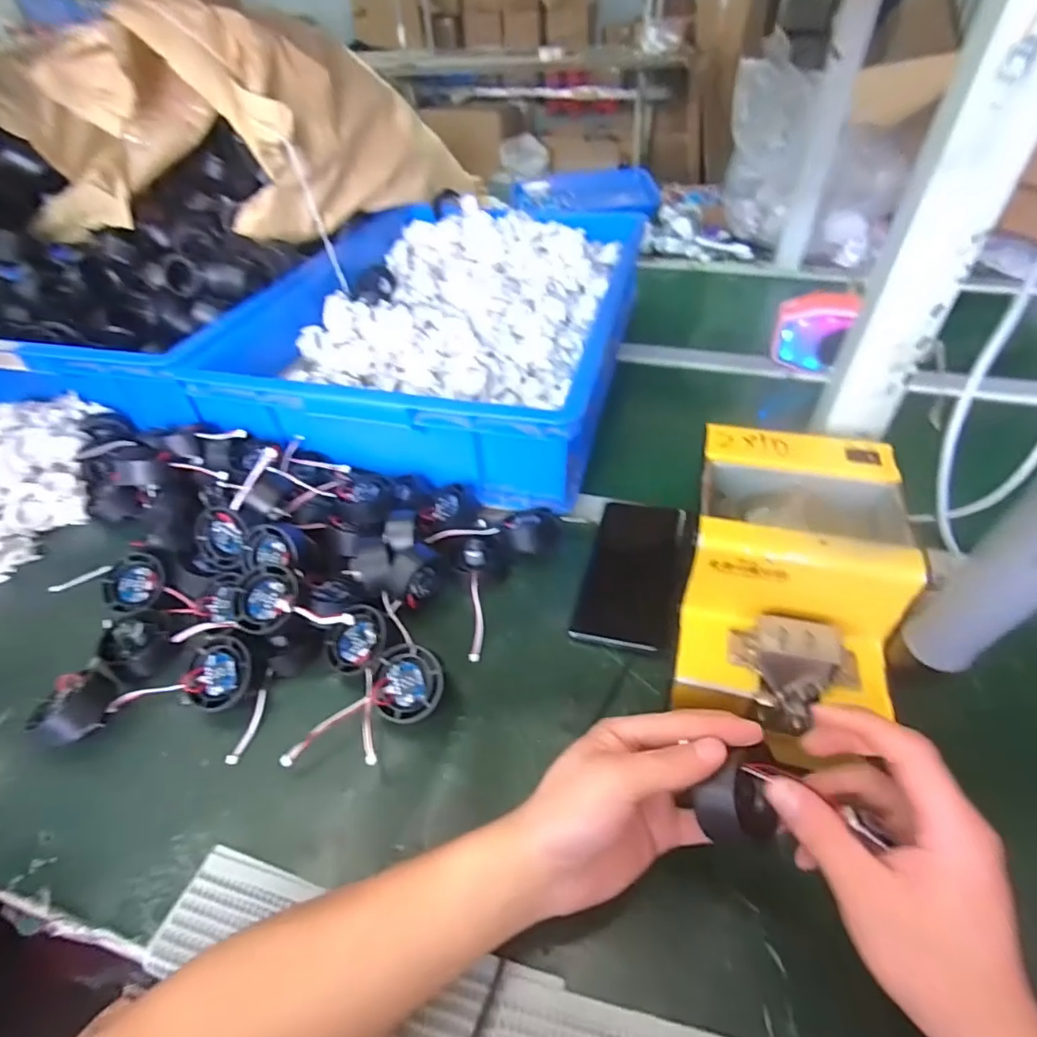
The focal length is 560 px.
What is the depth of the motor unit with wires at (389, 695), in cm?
39.6
